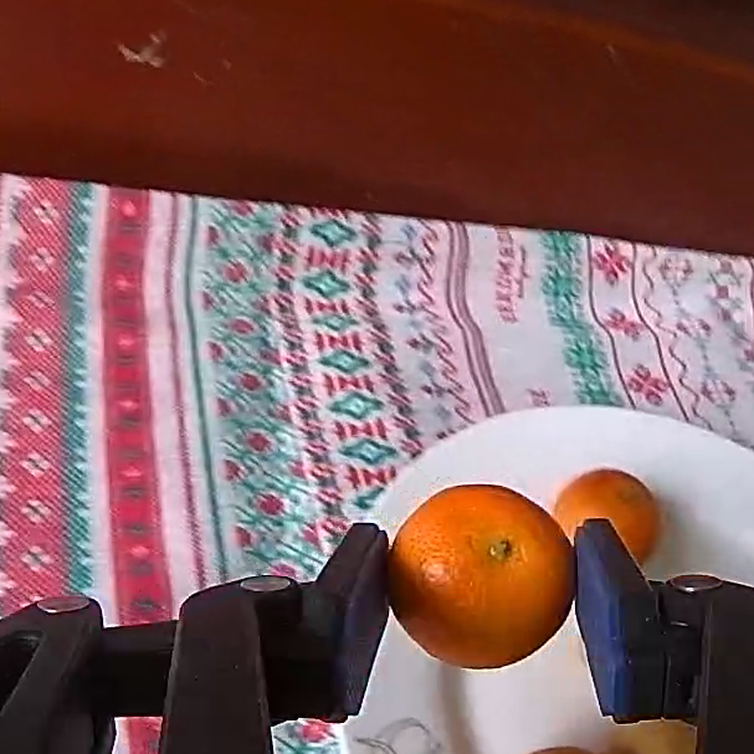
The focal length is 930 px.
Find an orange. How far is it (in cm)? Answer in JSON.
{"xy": [483, 570], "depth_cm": 13.8}
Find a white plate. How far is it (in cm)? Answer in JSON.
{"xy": [435, 727], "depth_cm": 20.4}
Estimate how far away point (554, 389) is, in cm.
32.6
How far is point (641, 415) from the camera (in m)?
0.308
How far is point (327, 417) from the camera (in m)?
0.274
